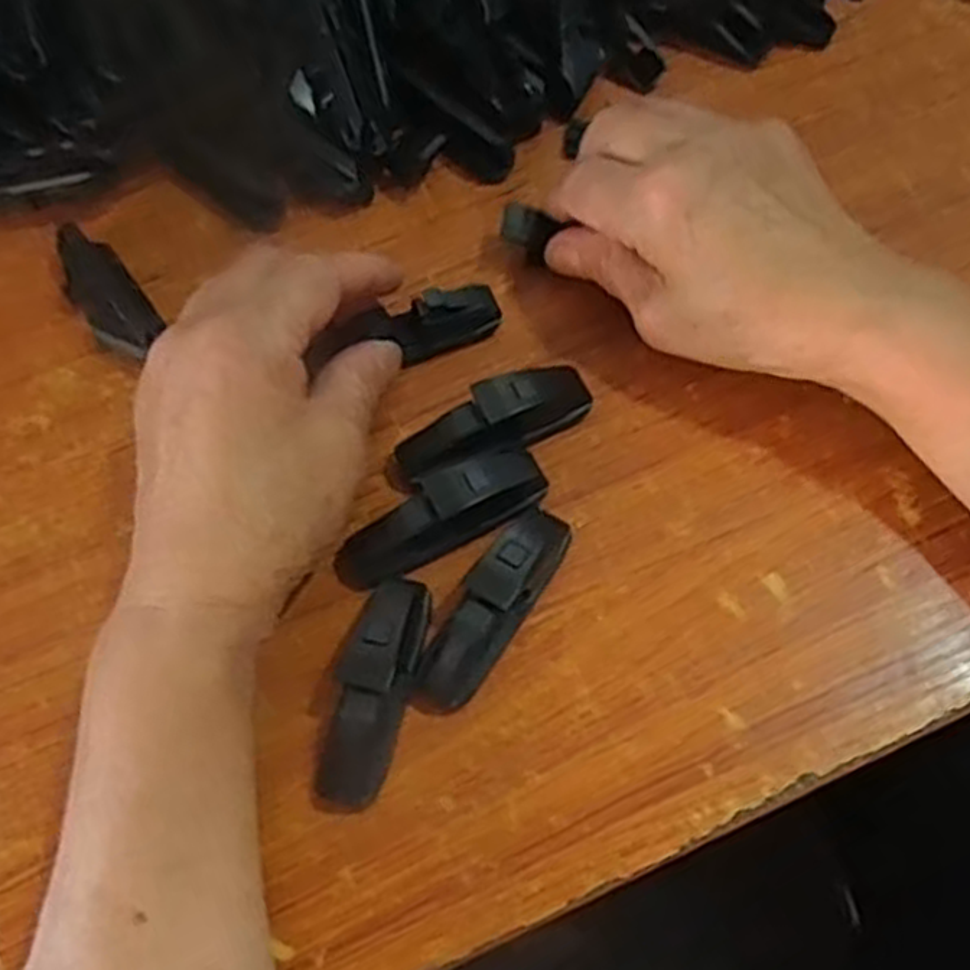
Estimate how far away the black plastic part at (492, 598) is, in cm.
32.8
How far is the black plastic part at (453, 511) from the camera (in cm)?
34.3
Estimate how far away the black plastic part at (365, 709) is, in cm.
31.9
